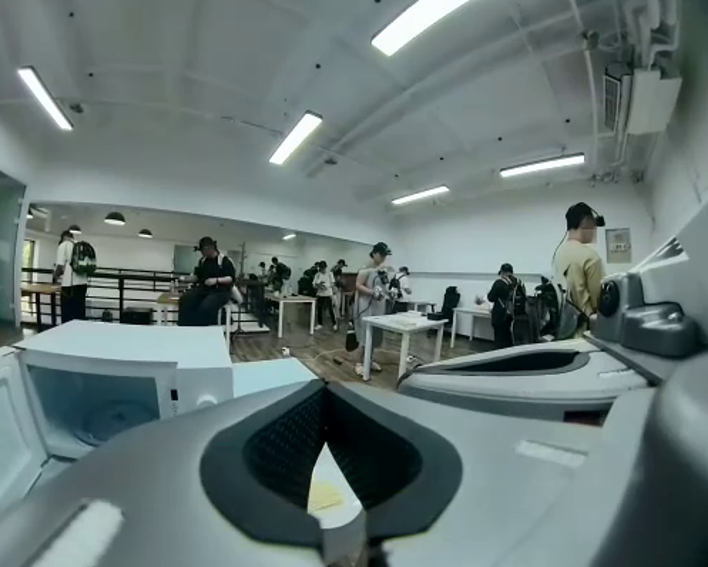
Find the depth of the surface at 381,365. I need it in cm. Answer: 291.3 centimetres
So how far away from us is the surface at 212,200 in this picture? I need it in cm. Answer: 310.6 centimetres
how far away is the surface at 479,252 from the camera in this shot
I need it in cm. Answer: 437.8 centimetres
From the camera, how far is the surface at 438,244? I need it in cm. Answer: 505.2 centimetres
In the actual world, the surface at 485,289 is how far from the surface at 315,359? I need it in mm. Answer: 3705 millimetres
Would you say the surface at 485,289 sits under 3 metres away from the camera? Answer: Nope
